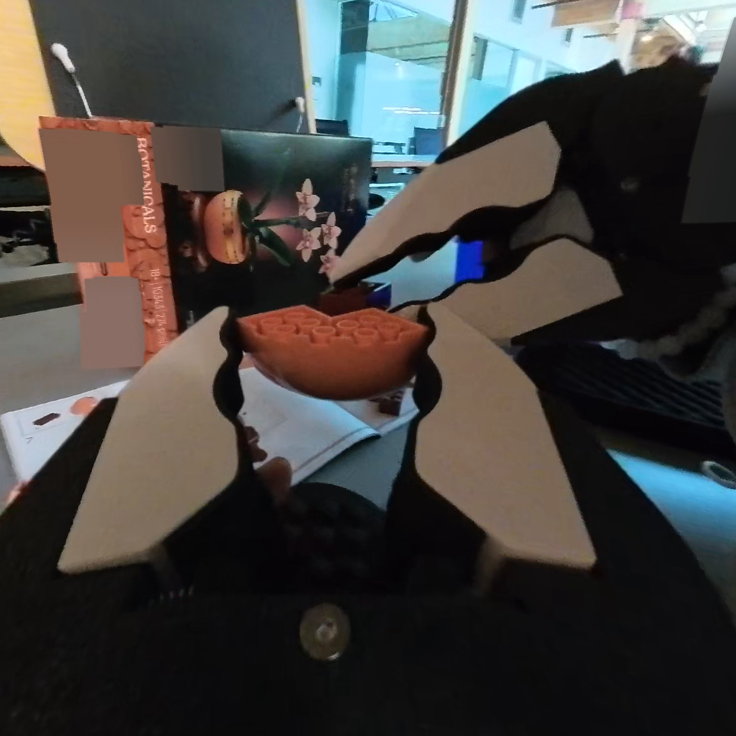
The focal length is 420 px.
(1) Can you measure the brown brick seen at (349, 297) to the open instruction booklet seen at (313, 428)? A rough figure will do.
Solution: My estimate is 6 inches.
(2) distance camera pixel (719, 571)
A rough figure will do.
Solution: 9 inches or so.
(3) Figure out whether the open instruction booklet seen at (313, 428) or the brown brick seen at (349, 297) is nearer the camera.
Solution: The brown brick, by the look of it.
